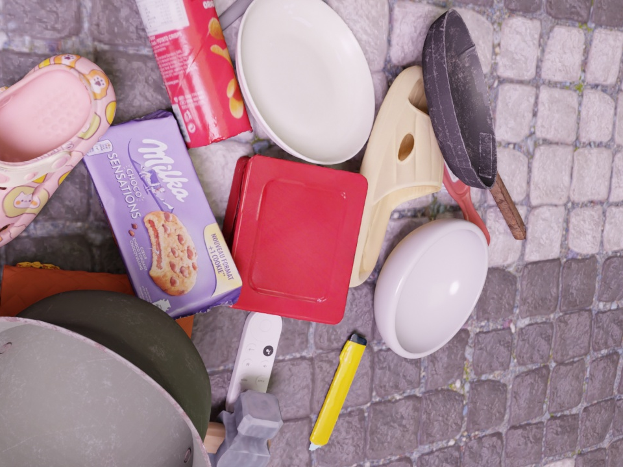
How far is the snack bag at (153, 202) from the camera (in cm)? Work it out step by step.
Opposite edges: (121, 123), (199, 312)
Real size across the line of sight ~ 18.9 cm
Size in the image = sqrt((199 - 121)**2 + (312 - 123)**2) = 204 px
Focal length ~ 600 px
Distance = focal length * real size / size in the image = 600 * 18.9 / 204 = 55.6 cm
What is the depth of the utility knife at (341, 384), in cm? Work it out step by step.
Opposite edges: (358, 333), (315, 449)
Real size across the line of sight ~ 15.2 cm
Size in the image = sqrt((358 - 315)**2 + (449 - 333)**2) = 124 px
Distance = focal length * real size / size in the image = 600 * 15.2 / 124 = 73.5 cm
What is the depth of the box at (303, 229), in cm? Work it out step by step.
Opposite edges: (302, 163), (274, 315)
Real size across the line of sight ~ 15.9 cm
Size in the image = sqrt((302 - 274)**2 + (315 - 163)**2) = 155 px
Distance = focal length * real size / size in the image = 600 * 15.9 / 155 = 61.5 cm
